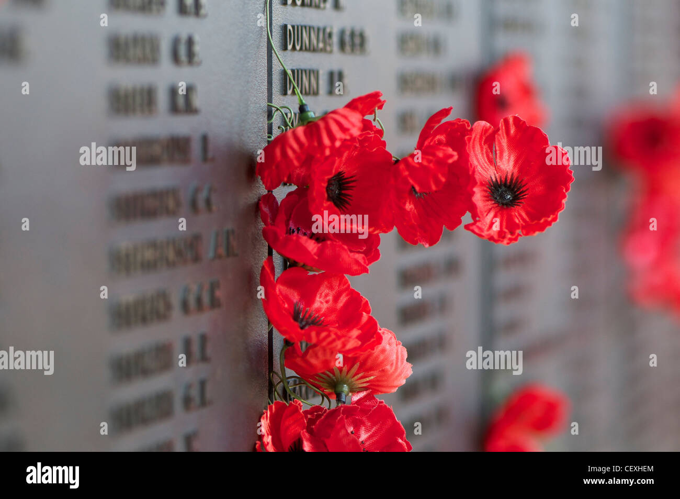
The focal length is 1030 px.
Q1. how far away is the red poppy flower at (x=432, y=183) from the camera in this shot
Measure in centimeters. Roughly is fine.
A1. 51 cm

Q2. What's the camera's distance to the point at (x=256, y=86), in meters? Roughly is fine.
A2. 0.58 m

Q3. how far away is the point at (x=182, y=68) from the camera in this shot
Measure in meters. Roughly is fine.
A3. 0.54 m

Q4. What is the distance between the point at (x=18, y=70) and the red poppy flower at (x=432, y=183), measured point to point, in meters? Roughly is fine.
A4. 0.20 m

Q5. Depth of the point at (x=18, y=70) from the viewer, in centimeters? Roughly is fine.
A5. 46 cm

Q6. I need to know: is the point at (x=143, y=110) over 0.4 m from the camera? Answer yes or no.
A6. yes

